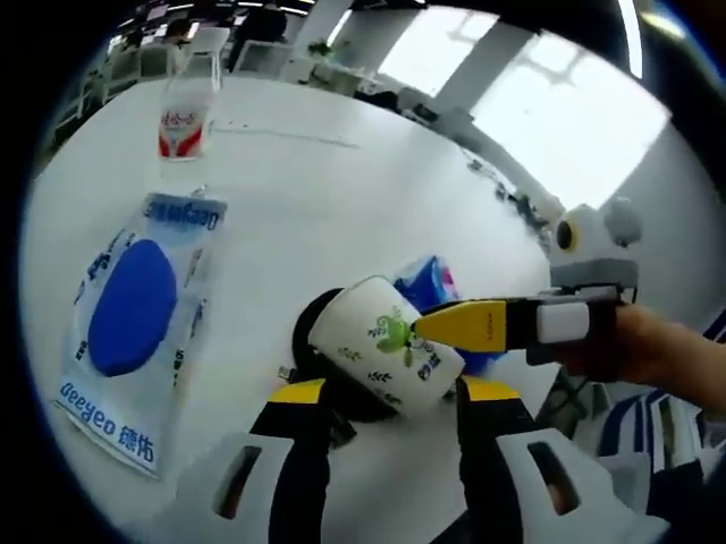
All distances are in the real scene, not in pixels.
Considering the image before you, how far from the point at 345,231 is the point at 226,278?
14.3 cm

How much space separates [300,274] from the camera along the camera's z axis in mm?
202

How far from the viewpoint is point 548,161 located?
1683mm

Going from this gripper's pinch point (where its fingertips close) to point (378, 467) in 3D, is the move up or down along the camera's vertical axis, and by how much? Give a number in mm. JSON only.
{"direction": "down", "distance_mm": 84}

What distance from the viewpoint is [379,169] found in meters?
0.421

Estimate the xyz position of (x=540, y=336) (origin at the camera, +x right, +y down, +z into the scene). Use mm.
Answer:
(80, 30, 106)

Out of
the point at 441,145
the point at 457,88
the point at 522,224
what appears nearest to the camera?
the point at 522,224

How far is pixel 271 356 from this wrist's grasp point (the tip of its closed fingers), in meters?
0.082

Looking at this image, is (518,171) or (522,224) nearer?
(522,224)

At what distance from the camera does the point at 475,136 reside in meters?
2.224

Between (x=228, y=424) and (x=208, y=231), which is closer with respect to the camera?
(x=228, y=424)

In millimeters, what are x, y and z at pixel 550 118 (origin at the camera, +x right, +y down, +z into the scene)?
(1578, -1556, 1520)

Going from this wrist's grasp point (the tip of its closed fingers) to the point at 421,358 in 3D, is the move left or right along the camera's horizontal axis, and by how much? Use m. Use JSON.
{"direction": "right", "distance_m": 0.021}

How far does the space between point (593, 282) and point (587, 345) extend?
0.048 metres

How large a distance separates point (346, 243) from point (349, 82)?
10.474 feet

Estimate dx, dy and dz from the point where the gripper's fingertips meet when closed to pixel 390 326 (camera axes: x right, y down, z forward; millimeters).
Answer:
(5, -26, 0)

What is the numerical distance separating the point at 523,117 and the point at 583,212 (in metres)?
2.589

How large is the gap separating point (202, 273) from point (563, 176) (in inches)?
96.56

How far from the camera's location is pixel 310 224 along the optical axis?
0.245 m

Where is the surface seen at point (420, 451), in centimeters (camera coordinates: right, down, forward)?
(2.6, 13.7, 15.5)

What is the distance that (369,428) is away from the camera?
15.0 centimetres

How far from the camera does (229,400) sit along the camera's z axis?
0.115 meters

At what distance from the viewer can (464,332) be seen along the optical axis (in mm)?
117

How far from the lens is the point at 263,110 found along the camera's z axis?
0.382m

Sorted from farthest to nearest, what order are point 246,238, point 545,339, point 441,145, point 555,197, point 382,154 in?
point 555,197
point 441,145
point 382,154
point 246,238
point 545,339

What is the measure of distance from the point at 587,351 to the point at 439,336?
10.6 centimetres
